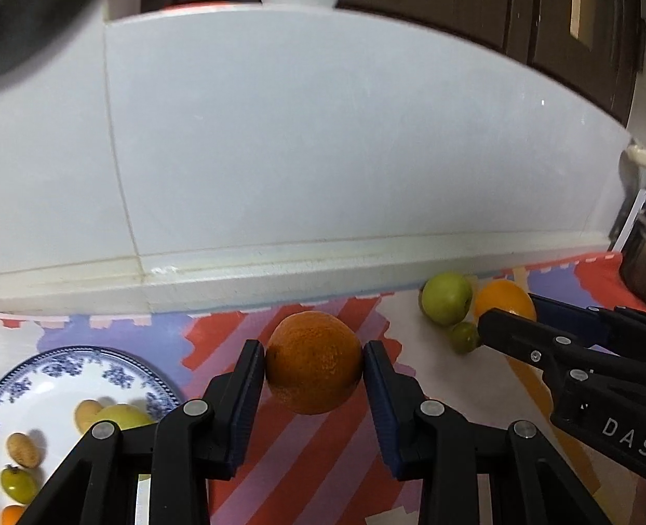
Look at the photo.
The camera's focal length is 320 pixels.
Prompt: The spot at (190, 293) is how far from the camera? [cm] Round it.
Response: about 25 centimeters

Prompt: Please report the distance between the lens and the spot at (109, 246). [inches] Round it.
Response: about 9 inches

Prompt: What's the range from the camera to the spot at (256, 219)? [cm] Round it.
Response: about 24 centimeters

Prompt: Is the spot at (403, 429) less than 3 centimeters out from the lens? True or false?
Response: false

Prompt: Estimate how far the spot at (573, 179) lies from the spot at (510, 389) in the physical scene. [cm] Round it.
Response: about 28 centimeters

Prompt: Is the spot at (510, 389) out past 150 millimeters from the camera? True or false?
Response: true

